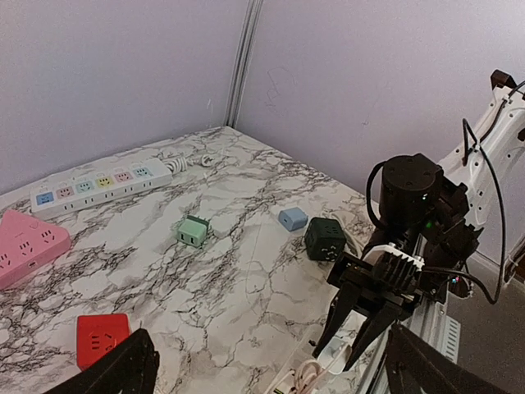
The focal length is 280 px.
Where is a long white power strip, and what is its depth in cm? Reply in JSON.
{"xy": [79, 193], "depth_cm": 43.5}
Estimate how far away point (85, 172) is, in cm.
53.8
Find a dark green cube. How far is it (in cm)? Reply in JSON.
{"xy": [325, 240], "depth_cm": 45.9}
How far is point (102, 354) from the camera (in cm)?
21.2
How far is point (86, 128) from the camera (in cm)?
53.9
